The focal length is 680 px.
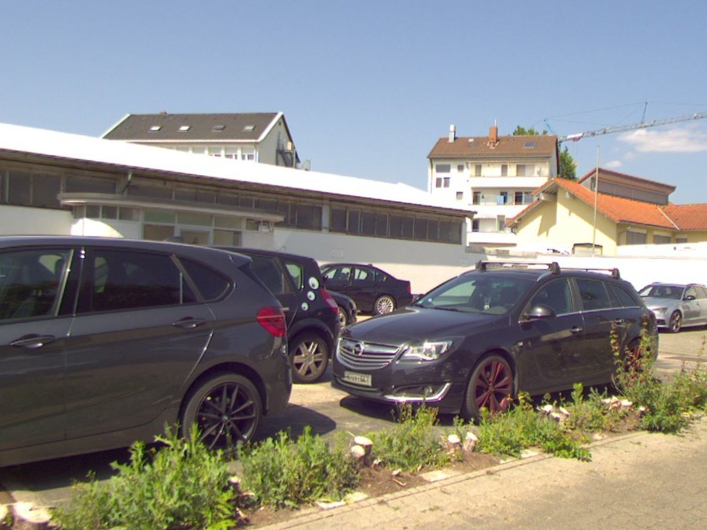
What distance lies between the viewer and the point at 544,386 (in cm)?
703

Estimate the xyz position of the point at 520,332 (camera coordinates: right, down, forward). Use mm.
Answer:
(1701, 655, 6834)

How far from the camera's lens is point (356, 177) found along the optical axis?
2760 cm

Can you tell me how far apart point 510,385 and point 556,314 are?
2.78 ft

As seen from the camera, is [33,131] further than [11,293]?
Yes

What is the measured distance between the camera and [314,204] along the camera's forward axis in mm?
21601

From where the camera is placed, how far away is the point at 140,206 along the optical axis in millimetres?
14643

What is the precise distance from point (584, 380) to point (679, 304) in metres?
14.1

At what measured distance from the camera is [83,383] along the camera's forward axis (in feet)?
14.2

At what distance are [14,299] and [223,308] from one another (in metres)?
1.77

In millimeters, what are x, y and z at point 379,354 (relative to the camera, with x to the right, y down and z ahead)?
(256, 808, 6409)

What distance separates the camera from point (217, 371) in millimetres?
5050

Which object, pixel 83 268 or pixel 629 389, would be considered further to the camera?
pixel 629 389

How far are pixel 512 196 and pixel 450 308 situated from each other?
64.7 meters

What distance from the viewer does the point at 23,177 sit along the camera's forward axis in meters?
16.5

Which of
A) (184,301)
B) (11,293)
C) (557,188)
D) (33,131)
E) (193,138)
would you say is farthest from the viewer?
(193,138)

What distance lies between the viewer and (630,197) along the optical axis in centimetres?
5230

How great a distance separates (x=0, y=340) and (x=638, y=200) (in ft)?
184

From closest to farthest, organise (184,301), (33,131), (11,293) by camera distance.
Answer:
(184,301) → (11,293) → (33,131)

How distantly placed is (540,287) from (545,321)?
1.24ft

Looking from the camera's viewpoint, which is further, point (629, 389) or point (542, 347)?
point (542, 347)

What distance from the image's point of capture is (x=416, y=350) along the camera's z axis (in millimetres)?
6348

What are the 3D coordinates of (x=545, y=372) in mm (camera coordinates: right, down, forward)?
(2005, 1081, 7022)
